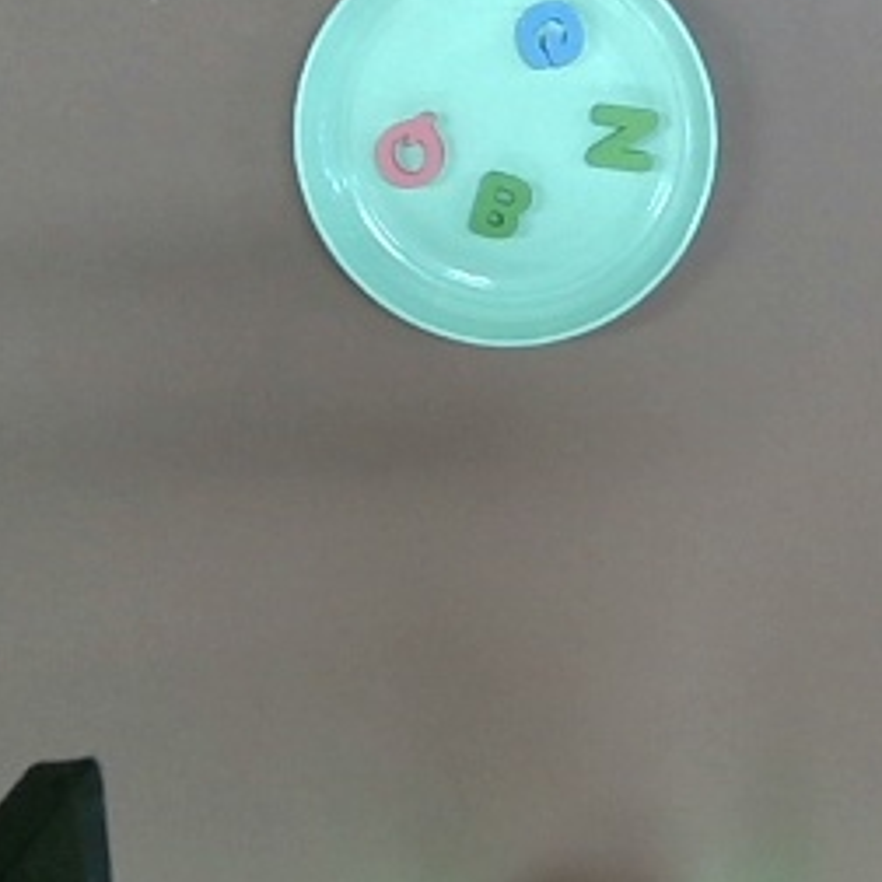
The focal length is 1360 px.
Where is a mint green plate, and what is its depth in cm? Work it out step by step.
Location: (505, 138)
Edges: (295, 136), (715, 136)
Size in pixels = 715 - 295 = 420 px
True size ≈ 19.8 cm
Distance from the camera = focal length * true size / size in pixels = 1360 * 19.8 / 420 = 64.1 cm
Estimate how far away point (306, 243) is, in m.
0.674
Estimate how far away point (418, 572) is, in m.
0.710
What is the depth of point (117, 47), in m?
0.655
